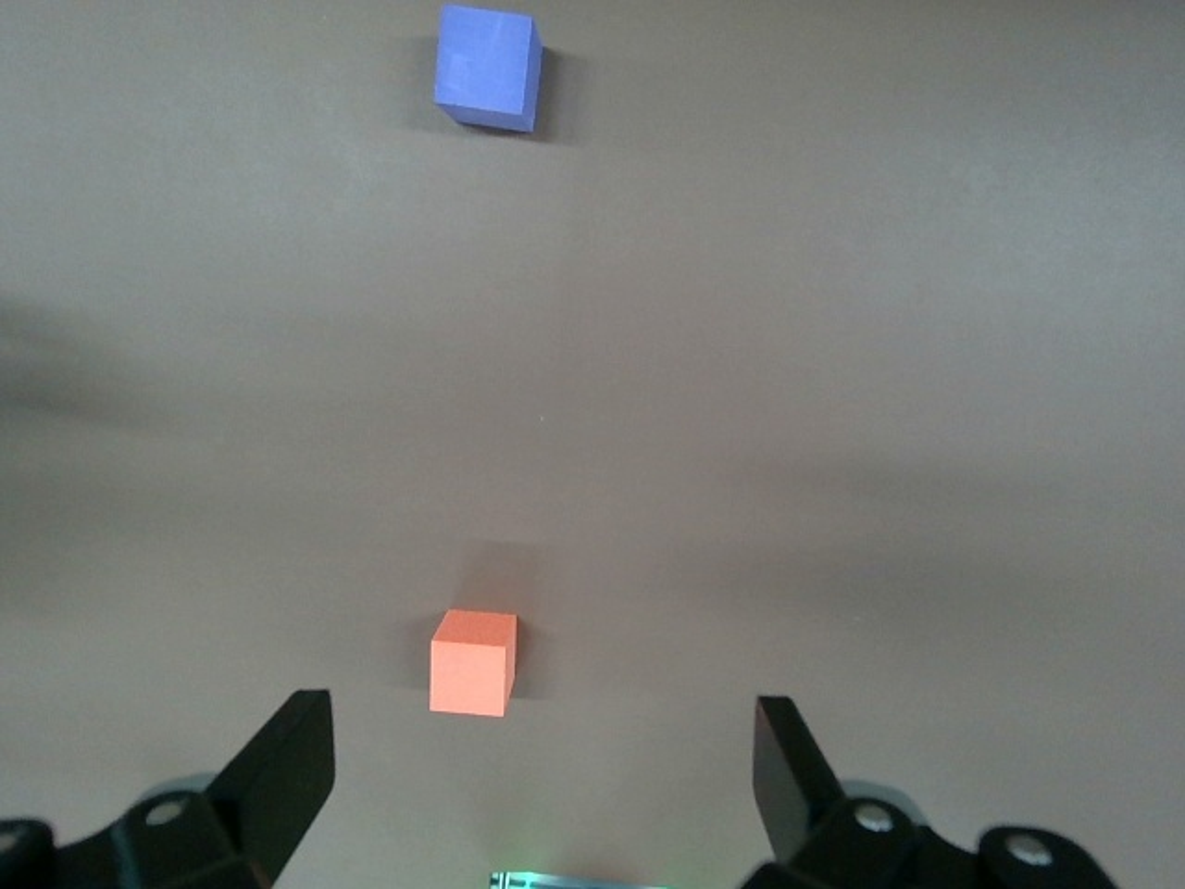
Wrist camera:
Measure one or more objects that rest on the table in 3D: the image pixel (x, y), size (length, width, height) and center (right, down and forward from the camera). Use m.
- orange cube: [473, 652], [0.066, 0.065, 0.057], [-0.096, 0.179, 0.600] m

